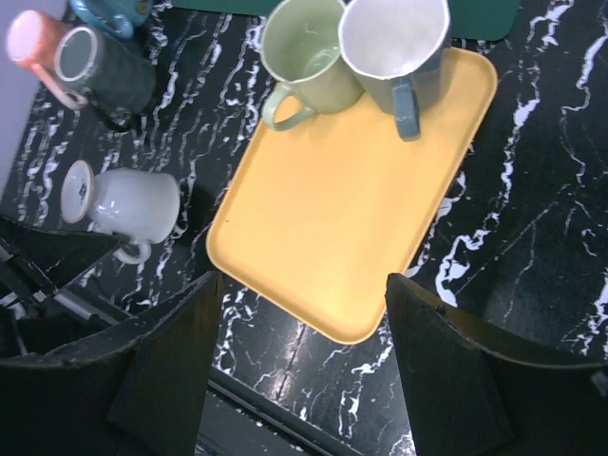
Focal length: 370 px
1. After rotating this photo by 180 degrees, is the dark grey mug @ (96, 66) to the right or left of the pale green mug @ (300, 47)?
right
2. To help someone find the pink mug @ (34, 35), should I tell them to look left of the pale green mug @ (300, 47) in the image?
yes
